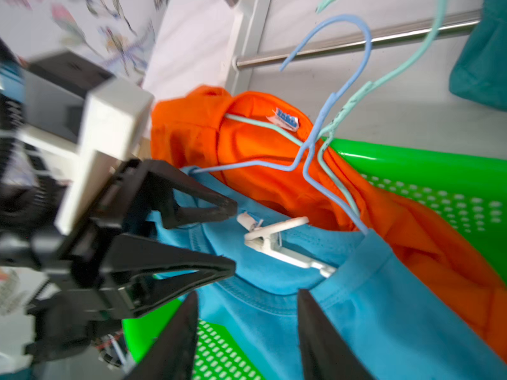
Out of the orange shirt at [194, 136] and the white clothespin at [264, 238], which is farther from where the gripper's fingertips are?
Options: the white clothespin | the orange shirt
=> the orange shirt
Please say whether the blue t-shirt at [409, 339] appears left or right of the white clothespin at [264, 238] in the photo.
Options: left | right
=> right
The white clothespin at [264, 238] stays put; to reach it, must the blue t-shirt at [409, 339] move farther from the camera or closer to it?
Options: closer | farther
=> farther
To place the blue t-shirt at [409, 339] at the white clothespin at [264, 238], would a person move it down or up in the picture?
Options: up | down
=> up
